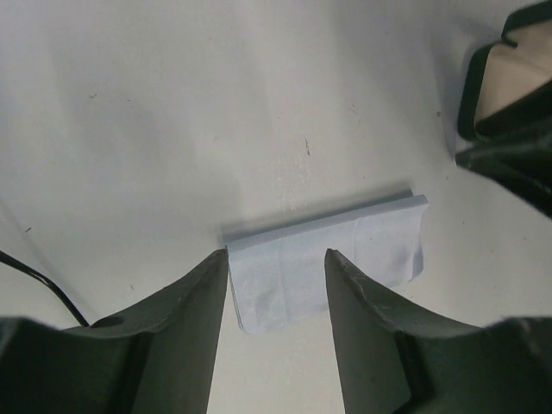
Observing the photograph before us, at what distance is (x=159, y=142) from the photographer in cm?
17.6

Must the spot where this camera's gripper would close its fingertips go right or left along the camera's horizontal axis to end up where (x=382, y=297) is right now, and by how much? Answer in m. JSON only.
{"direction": "right", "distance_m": 0.030}

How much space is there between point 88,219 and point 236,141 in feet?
0.285

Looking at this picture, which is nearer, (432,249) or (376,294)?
(376,294)

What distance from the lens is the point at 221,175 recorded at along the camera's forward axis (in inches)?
7.47

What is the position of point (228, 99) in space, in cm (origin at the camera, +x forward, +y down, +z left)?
(18.5, -6.1, 2.8)

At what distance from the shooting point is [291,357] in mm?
224

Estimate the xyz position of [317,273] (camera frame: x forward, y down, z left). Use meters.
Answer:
(0.220, 0.042, -0.025)

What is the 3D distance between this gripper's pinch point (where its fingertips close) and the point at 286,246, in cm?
6.0

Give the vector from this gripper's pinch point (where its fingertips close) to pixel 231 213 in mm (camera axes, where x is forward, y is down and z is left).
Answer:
(45, -16, 25)

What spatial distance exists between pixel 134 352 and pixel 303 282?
0.170 meters

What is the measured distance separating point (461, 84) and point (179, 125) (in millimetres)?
199

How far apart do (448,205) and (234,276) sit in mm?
168

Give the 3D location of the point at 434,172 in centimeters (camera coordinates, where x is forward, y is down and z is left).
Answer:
(24.2, -2.7, -11.2)

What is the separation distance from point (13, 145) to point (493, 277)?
34.0 cm

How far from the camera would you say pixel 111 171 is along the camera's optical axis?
0.170 m

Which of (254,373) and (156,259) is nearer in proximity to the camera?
(156,259)

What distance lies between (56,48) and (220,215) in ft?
0.365

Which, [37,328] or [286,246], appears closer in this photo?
[37,328]

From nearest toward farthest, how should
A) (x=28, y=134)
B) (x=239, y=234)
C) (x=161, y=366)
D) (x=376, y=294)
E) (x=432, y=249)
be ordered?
1. (x=161, y=366)
2. (x=376, y=294)
3. (x=28, y=134)
4. (x=239, y=234)
5. (x=432, y=249)

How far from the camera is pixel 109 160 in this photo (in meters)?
0.169

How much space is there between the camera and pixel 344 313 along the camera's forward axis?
0.340ft

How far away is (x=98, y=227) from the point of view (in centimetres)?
17.2

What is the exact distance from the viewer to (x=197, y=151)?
0.183 metres

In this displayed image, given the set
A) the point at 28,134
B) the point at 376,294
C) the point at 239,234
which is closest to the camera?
the point at 376,294

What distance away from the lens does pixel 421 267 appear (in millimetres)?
249

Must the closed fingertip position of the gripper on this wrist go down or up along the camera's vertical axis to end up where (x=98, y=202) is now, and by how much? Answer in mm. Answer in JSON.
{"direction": "up", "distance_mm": 21}
